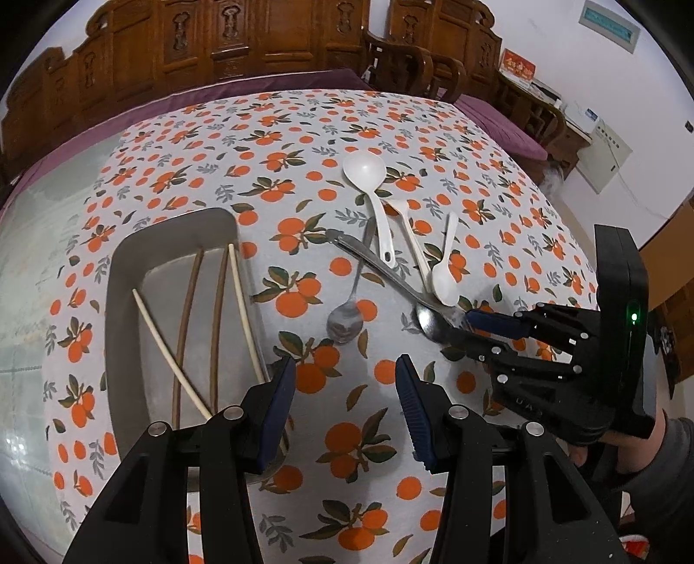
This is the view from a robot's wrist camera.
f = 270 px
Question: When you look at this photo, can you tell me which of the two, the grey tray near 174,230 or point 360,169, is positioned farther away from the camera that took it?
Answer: point 360,169

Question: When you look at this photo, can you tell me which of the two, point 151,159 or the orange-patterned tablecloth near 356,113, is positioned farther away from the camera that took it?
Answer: orange-patterned tablecloth near 356,113

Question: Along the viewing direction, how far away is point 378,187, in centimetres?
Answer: 30.4

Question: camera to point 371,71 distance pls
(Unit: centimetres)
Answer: 79.4

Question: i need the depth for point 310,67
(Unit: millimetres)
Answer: 833

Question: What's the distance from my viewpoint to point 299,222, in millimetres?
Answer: 273

